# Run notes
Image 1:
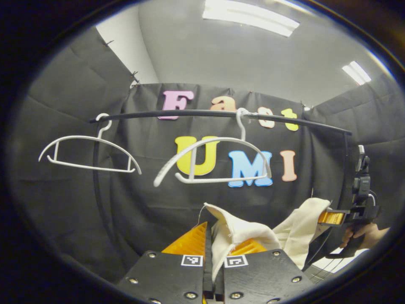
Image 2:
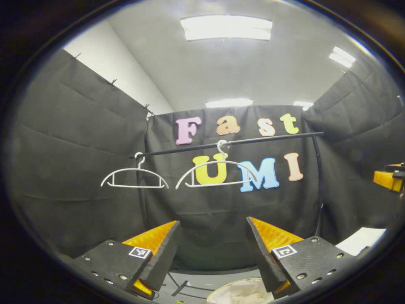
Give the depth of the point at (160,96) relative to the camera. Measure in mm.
2332

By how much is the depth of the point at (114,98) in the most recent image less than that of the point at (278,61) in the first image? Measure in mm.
390

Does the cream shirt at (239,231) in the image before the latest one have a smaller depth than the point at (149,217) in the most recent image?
yes

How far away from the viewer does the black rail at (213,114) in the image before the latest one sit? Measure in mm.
342

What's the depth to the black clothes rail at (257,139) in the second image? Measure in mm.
551

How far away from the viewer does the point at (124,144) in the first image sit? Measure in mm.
956

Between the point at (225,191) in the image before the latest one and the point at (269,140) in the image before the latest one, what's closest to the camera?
point at (225,191) in the image before the latest one

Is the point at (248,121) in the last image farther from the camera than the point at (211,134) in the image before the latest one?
yes

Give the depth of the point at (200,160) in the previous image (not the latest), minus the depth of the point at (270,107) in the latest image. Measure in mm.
-372

